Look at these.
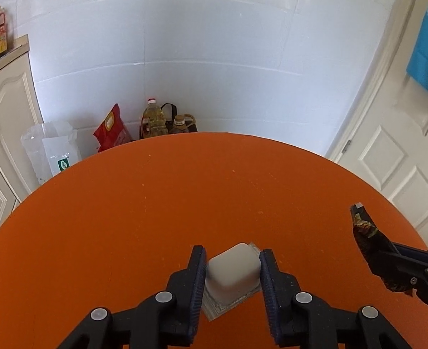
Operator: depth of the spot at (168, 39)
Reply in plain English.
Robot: The camera is 51.5 cm from the spot at (168, 39).
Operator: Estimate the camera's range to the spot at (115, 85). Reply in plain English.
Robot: Roughly 59.2 cm from the viewpoint.
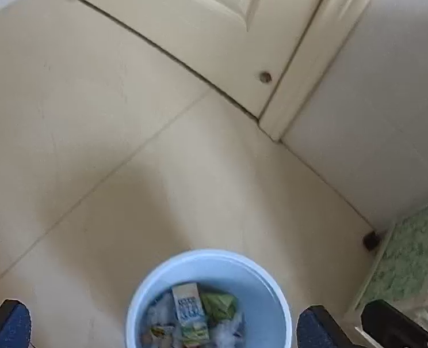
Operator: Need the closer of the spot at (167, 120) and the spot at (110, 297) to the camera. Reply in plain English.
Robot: The spot at (110, 297), I think.
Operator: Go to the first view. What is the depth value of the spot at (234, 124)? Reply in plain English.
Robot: 75.3 cm from the camera.
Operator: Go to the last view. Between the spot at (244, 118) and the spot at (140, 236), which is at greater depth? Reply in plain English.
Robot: The spot at (244, 118) lies farther out.
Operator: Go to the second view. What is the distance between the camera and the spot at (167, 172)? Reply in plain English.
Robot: Roughly 81.1 cm.
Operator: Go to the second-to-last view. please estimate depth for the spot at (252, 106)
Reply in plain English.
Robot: Somewhere near 70.5 cm.
